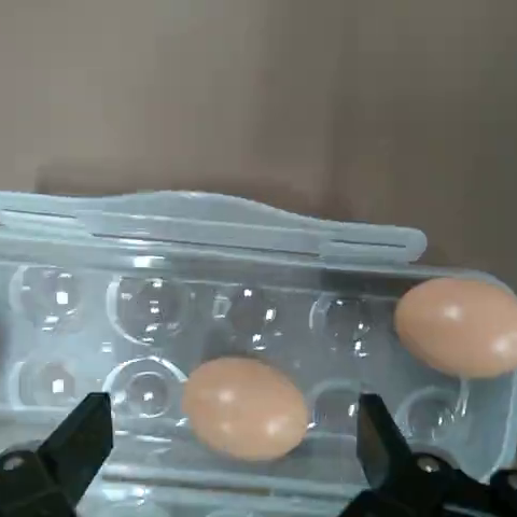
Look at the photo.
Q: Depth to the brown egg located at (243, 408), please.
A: 17.6 cm or so.
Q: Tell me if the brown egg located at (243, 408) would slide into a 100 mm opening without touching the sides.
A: yes
